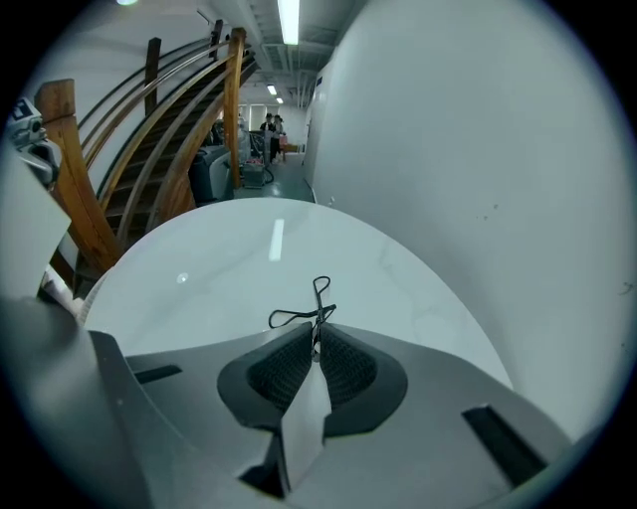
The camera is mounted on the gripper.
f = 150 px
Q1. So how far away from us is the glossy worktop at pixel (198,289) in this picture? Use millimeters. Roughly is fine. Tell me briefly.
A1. Around 159mm.

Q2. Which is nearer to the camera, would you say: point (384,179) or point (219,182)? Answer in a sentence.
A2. The closer one is point (384,179).

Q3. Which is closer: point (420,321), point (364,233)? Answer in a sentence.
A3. Pretty sure it's point (420,321).

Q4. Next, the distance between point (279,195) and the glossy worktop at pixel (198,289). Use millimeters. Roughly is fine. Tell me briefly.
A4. Straight line: 2295mm.

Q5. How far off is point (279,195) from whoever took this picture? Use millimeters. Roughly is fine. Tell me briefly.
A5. About 2214mm from the camera.

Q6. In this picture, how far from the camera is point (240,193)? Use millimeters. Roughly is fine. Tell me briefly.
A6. 2080mm or so.

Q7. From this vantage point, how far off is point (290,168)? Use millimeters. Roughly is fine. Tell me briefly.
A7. 3431mm.

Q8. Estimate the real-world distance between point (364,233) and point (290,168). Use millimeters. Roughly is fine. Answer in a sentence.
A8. My estimate is 3807mm.

